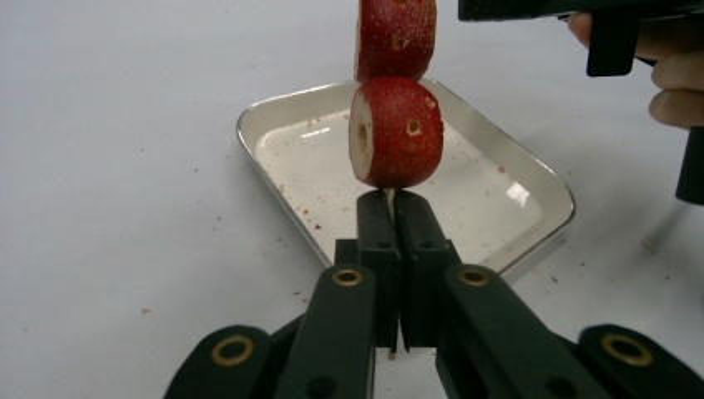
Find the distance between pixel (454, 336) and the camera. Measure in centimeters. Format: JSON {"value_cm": 6.9}
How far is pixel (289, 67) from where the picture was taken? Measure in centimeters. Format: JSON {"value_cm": 27.0}
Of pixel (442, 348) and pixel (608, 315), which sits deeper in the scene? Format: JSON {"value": "pixel (608, 315)"}
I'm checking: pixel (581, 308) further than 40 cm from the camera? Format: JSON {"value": false}
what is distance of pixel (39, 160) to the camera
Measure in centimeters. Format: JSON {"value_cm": 17.6}
